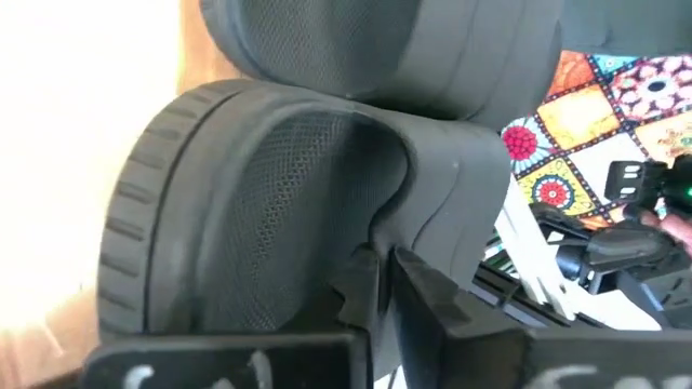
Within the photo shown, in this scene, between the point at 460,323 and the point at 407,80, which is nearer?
the point at 460,323

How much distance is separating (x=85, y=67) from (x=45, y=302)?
0.234ft

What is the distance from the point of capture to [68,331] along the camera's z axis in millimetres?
114

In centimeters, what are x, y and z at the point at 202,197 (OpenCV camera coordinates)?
(-3.2, 0.0, 7.7)

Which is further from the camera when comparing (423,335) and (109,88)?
(109,88)

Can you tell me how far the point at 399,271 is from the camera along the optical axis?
0.285ft

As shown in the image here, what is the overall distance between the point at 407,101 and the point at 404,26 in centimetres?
2.4

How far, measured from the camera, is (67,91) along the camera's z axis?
9.0 cm

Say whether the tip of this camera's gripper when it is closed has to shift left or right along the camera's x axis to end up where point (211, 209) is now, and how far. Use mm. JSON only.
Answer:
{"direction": "left", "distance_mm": 41}

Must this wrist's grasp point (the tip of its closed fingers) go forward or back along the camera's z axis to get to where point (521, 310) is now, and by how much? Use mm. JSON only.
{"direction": "forward", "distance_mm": 121}

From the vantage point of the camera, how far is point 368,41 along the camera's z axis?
0.11m

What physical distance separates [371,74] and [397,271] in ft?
0.21

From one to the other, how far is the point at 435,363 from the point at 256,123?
2.51 inches

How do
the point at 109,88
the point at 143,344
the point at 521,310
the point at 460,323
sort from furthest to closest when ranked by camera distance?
the point at 521,310 → the point at 109,88 → the point at 460,323 → the point at 143,344

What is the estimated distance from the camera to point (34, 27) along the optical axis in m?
0.08

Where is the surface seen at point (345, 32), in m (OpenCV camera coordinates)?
(-0.001, -0.054, 0.114)

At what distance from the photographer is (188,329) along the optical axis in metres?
0.08

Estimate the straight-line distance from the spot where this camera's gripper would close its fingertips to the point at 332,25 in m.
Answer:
0.08

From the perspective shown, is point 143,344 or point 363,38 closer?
point 143,344

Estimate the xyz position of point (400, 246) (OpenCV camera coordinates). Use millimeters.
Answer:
(16, 16, 112)

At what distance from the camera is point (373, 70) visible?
0.11 metres

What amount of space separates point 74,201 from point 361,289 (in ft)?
0.29

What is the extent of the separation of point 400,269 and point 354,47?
0.07 metres

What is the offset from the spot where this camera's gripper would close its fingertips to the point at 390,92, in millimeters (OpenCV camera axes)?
(4, -54, 7)

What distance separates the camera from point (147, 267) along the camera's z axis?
7.5cm

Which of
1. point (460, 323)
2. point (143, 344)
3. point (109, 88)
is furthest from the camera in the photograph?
point (109, 88)

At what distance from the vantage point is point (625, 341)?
3.5 centimetres
